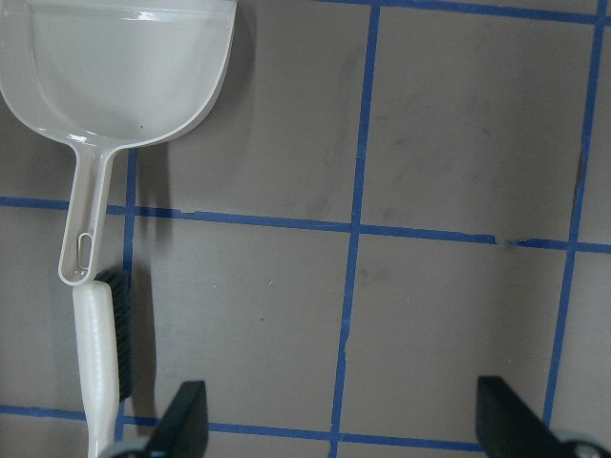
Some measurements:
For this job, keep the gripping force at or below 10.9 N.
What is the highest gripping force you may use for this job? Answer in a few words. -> 10.9 N
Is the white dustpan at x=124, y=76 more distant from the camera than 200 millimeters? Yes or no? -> yes
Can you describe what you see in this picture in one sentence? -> A white dustpan and a white-handled brush with dark bristles lie at the left on a grey surface marked with a grid of blue lines, with dark gripper fingers at the bottom edge.
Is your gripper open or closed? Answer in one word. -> Open
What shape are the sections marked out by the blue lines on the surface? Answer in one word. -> Rectangular
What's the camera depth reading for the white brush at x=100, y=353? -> approximately 436 millimeters
